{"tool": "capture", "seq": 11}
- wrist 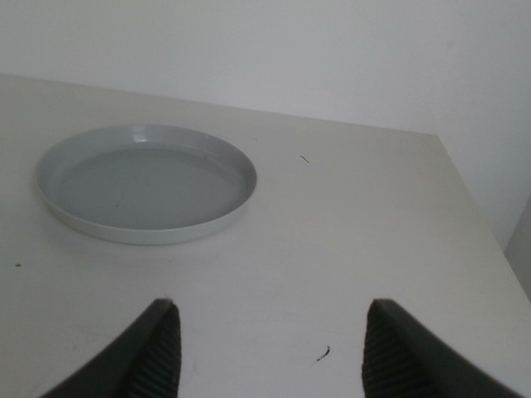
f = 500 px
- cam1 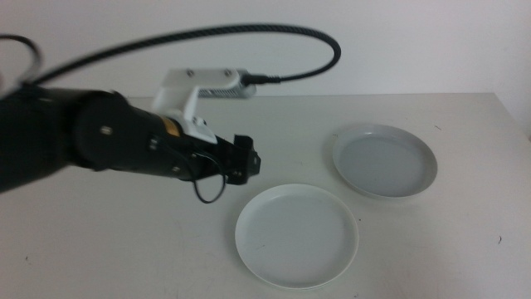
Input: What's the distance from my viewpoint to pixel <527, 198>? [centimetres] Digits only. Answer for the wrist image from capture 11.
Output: 67.6
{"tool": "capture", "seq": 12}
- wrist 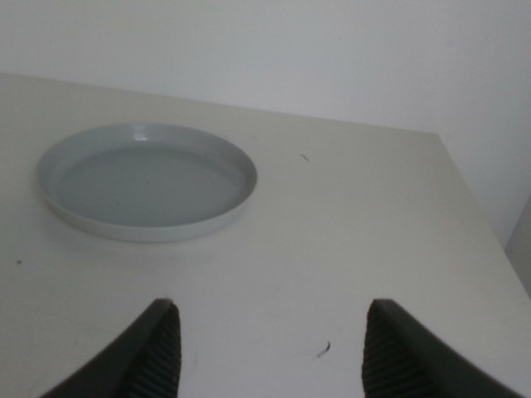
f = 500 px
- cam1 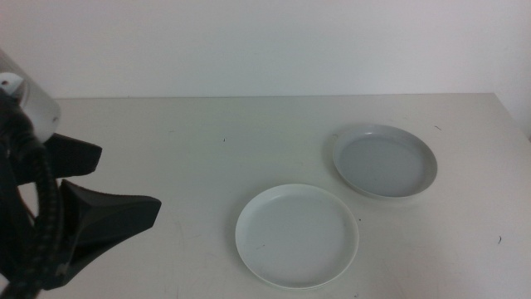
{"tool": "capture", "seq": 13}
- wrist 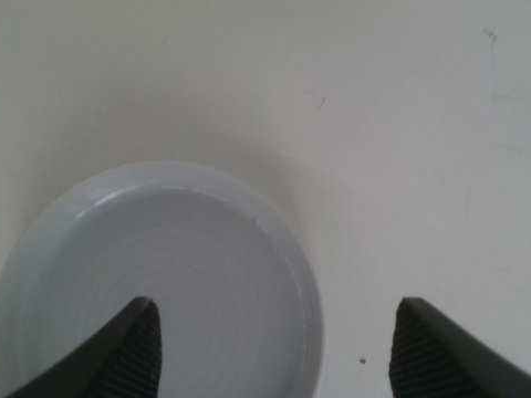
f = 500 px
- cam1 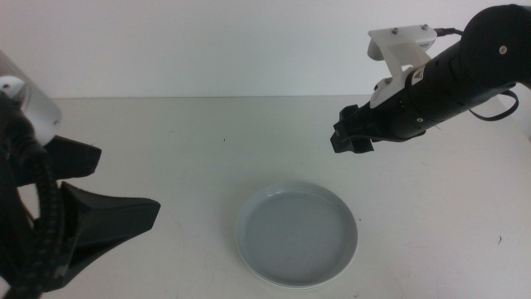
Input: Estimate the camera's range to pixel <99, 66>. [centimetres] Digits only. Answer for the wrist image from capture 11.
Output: 61.2
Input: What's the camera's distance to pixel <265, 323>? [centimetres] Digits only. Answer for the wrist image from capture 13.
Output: 27.7
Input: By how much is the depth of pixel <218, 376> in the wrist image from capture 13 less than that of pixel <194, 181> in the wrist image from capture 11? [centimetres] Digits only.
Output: 18.3
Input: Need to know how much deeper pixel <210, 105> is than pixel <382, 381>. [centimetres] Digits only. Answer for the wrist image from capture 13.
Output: 4.7
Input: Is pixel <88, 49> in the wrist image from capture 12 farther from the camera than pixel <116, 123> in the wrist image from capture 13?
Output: yes
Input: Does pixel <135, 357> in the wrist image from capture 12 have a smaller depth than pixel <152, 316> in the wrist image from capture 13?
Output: yes
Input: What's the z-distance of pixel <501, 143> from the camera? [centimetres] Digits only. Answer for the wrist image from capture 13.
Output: 28.3
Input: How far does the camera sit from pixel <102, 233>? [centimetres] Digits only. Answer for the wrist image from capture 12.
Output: 36.7
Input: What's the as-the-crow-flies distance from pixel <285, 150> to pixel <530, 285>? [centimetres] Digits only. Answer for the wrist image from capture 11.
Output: 37.3
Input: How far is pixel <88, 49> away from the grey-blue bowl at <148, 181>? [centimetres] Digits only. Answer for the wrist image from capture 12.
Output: 25.0
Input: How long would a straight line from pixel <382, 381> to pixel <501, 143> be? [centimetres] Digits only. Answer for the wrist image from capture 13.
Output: 14.6
